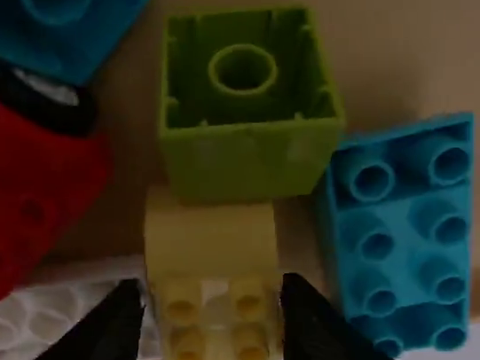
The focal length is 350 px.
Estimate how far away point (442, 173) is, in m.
0.075
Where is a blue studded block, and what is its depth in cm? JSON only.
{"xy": [406, 241], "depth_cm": 8.1}
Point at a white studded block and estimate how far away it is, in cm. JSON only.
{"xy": [35, 316], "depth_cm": 9.6}
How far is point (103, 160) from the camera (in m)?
0.077
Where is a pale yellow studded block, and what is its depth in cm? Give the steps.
Location: (216, 308)
Edge pixels: (147, 281), (280, 276)
Apparent size = sqrt((280 - 147)^2 + (281 - 276)^2) = 133 px
True size: about 3.3 cm
Distance from the camera = focal length * true size / apparent size = 350 * 3.3 / 133 = 8.7 cm
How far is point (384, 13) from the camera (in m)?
0.082
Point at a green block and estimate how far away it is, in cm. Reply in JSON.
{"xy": [248, 152], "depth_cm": 6.4}
